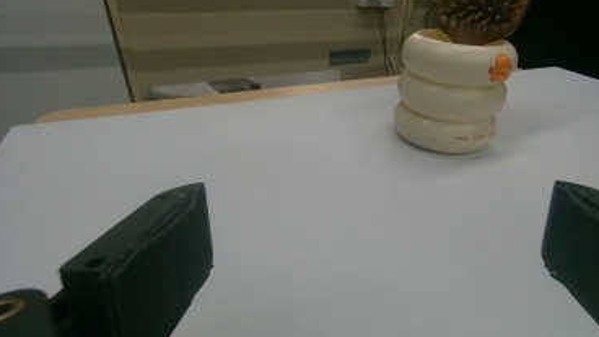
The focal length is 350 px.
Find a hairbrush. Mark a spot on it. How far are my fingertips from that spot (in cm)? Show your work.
Where the fingertips would meet: at (369, 197), depth ≈ 11.4 cm
Hairbrush: at (480, 5), depth ≈ 30.4 cm
Ahead = object depth - fingertip depth = 30.4 - 11.4 = 19.0 cm
Right of the fingertips ≈ 11.3 cm
Down from the fingertips ≈ -15.3 cm
Distance = √(ahead² + right² + down²) = √(19.0² + 11.3² + (-15.3)²) = 26.9 cm
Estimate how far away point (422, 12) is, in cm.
162.3
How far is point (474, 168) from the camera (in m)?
0.316
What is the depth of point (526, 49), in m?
1.213
